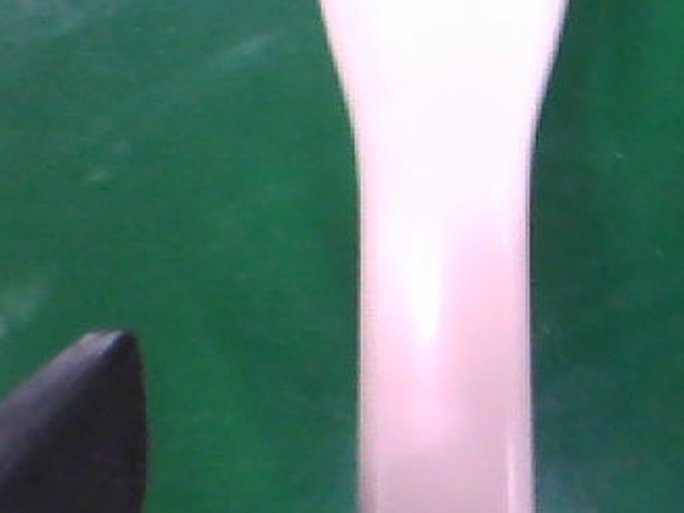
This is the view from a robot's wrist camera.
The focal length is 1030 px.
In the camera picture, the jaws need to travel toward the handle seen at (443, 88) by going up.
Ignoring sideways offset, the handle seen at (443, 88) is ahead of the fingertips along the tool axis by 3.4 centimeters.
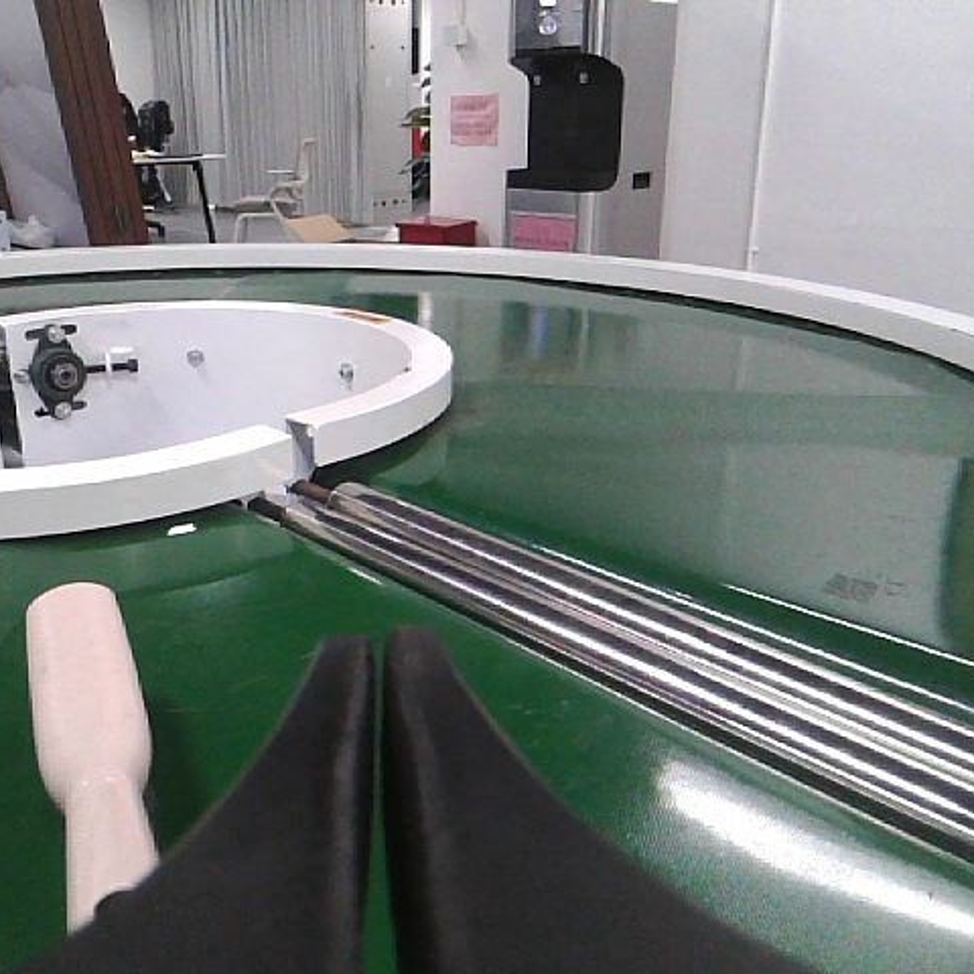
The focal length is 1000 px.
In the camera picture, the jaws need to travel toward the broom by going down.
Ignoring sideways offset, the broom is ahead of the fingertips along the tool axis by 20.0 centimeters.
